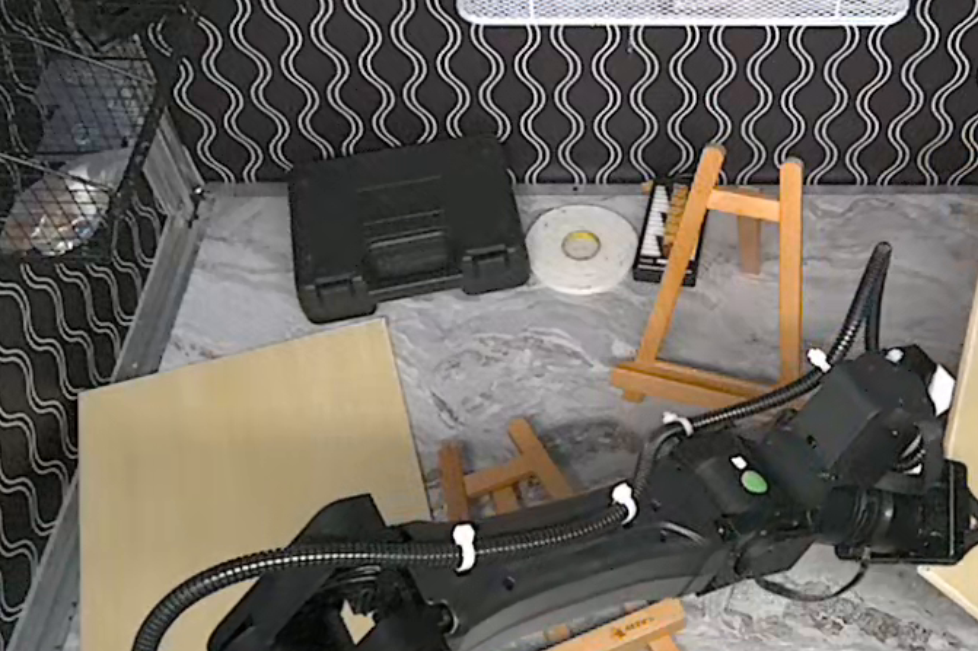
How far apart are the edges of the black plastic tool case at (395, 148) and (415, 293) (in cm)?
20.2
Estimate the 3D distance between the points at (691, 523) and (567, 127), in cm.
71.7
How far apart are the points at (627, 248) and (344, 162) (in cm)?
33.9
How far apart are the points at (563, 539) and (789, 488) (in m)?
0.158
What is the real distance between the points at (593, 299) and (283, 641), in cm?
66.4
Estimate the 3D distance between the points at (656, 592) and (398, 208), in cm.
69.1
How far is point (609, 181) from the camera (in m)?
1.265
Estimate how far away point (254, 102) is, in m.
1.184
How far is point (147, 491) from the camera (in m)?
0.983
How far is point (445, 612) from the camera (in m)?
0.478
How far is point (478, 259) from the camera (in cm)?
109.2
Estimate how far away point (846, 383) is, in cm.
62.1
